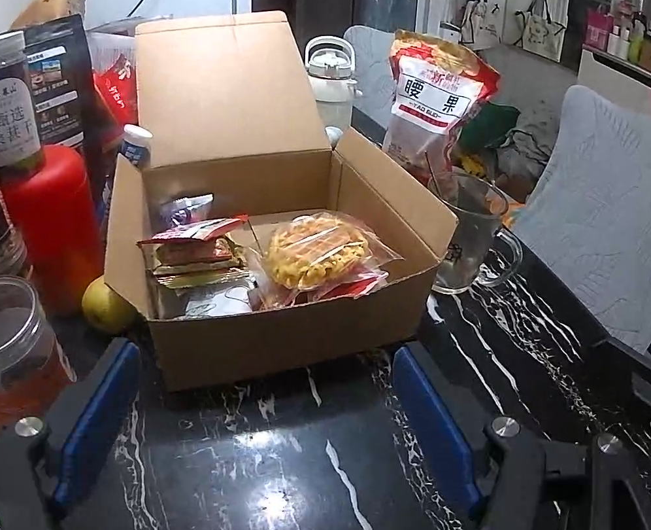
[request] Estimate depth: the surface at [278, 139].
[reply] 462 mm
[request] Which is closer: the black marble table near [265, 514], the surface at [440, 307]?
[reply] the black marble table near [265, 514]
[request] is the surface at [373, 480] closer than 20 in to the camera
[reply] yes
